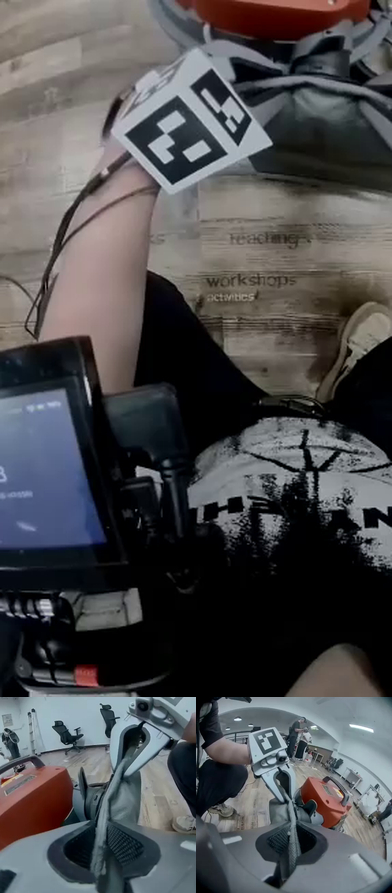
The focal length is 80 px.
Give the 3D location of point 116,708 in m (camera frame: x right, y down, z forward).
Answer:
(0.510, -2.302, 1.549)

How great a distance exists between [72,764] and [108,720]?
1.345m

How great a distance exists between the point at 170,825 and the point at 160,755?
5.303ft

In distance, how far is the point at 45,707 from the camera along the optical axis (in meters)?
1.800

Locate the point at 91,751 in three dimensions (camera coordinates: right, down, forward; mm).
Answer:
(-173, -1175, 2103)

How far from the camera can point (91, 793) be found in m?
0.148

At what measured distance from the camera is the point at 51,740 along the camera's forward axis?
8.869 ft

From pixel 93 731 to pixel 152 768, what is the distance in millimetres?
2163

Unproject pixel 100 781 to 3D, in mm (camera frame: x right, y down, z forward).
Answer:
(25, -147, 914)

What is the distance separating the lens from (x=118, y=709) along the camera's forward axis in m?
1.545

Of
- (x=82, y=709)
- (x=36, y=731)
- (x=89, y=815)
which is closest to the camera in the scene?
(x=89, y=815)

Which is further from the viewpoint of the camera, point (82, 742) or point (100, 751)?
point (82, 742)

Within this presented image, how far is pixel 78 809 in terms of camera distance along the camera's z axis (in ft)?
0.488

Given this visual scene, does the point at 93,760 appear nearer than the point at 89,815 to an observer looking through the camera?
No

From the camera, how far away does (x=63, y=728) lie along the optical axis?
2.128 m

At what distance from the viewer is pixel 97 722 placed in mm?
1948

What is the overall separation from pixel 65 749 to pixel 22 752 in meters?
2.477

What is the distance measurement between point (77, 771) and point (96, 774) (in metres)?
0.337

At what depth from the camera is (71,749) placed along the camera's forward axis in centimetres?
240.2

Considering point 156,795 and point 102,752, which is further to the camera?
point 102,752

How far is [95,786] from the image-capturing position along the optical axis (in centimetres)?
78.1

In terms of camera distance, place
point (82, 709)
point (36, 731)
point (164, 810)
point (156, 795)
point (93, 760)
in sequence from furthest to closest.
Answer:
1. point (36, 731)
2. point (82, 709)
3. point (93, 760)
4. point (156, 795)
5. point (164, 810)

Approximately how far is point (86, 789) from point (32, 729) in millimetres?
4324
